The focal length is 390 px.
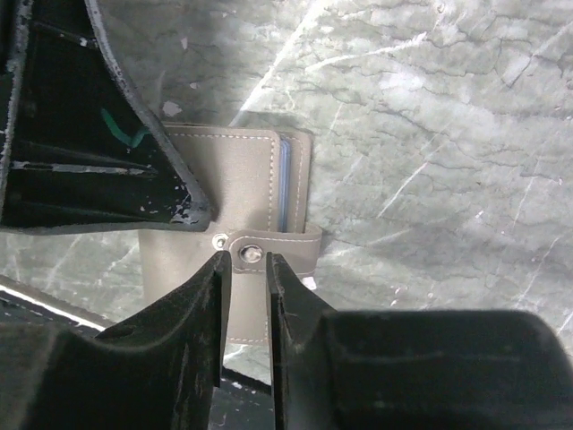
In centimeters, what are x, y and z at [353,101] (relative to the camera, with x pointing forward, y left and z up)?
(16.3, -2.7, 4.7)

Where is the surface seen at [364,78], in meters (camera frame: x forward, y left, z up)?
(0.159, -0.031, 0.055)

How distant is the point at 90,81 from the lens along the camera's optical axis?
0.116 metres

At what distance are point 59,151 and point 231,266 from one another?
0.272ft

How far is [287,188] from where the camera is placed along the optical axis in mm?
174

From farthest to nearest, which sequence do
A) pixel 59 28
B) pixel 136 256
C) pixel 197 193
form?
pixel 136 256
pixel 197 193
pixel 59 28

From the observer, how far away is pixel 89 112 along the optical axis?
0.395 ft

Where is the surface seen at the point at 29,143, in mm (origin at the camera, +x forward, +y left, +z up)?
(114, 79, 22)

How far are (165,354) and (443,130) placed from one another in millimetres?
143

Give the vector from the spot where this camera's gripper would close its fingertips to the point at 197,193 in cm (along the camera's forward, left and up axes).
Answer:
(0.7, 2.1, 2.7)

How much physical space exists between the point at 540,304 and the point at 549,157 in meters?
0.069

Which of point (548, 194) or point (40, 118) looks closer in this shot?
point (40, 118)

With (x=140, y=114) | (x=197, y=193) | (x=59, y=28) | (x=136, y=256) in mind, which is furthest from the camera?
(x=136, y=256)

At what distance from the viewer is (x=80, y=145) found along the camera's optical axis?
12.4 cm

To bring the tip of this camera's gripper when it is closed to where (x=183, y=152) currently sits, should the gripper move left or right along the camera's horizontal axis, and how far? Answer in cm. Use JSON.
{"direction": "left", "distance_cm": 3.1}

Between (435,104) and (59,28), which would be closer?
(59,28)

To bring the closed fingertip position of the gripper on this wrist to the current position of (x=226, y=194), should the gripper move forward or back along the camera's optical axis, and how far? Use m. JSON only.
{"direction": "forward", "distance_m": 0.024}

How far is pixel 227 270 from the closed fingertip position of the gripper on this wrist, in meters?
0.010

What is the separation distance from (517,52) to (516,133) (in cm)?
3.1

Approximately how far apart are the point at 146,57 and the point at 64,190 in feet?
0.247

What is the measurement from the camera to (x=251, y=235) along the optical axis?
0.574 ft

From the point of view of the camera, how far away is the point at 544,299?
182 mm

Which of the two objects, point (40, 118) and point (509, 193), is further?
point (509, 193)

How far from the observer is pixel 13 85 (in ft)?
0.314

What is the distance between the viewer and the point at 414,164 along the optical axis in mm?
169

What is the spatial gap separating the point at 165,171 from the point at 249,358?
127 mm

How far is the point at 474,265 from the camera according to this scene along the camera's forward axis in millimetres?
181
